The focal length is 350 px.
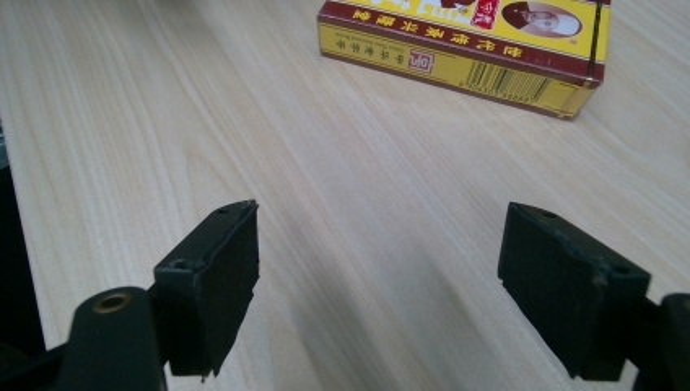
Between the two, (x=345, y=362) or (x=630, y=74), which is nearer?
(x=345, y=362)

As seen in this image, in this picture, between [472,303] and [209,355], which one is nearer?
[209,355]

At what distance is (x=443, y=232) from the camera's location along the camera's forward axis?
0.134 meters

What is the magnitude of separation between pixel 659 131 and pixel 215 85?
0.200 m

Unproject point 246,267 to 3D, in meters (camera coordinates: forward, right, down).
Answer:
(0.085, -0.023, 0.017)

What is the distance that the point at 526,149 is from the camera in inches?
5.86

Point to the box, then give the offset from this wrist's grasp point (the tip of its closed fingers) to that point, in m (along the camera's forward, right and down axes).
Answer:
(464, 49), offset (0.033, 0.041, -0.069)

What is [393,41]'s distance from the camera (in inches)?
6.06

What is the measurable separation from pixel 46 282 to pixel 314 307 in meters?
0.100

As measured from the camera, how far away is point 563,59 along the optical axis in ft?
0.462

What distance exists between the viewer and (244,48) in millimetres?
181

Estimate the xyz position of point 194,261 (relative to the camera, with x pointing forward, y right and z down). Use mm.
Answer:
(64, -27, 12)

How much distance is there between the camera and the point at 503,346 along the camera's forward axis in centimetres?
11.5

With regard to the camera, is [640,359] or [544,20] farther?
[544,20]

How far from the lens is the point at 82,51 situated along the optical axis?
18.3cm

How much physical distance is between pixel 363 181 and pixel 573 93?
0.093 m

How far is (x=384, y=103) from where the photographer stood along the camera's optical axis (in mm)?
162

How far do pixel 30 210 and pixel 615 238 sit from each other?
229mm
